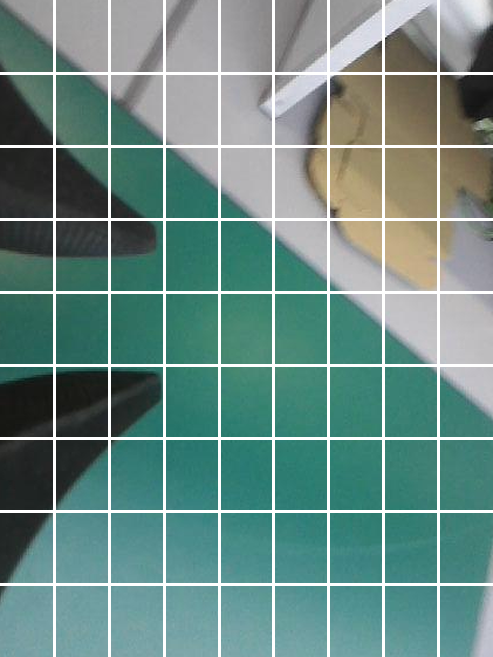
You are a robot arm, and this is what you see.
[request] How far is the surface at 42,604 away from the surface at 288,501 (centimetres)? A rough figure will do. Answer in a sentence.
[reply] The direct distance between the surface at 42,604 and the surface at 288,501 works out to 15 centimeters.
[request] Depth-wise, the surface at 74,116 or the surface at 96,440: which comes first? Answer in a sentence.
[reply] Between the surface at 74,116 and the surface at 96,440, the one more in the foreground is the surface at 96,440.
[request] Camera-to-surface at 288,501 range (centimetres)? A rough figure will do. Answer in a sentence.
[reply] The camera is separated from the surface at 288,501 by 37 centimeters.
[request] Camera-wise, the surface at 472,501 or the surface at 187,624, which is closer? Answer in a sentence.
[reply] Looking at the surface at 472,501 and the surface at 187,624, what sits nearer the lens is the surface at 187,624.
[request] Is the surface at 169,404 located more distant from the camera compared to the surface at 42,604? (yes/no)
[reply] yes
